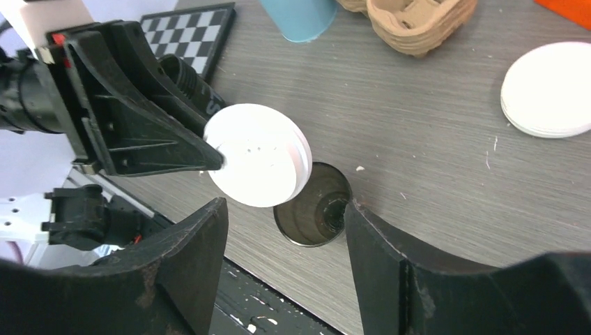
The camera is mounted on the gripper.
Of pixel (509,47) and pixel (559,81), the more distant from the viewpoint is pixel (509,47).
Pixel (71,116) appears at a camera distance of 20.2 centimeters.
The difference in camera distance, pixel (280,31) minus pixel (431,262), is 45.9 centimeters.
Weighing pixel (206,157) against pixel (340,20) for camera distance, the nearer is pixel (206,157).
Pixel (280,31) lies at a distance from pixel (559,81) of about 40.5 centimeters.
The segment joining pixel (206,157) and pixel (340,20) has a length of 36.7 centimeters.
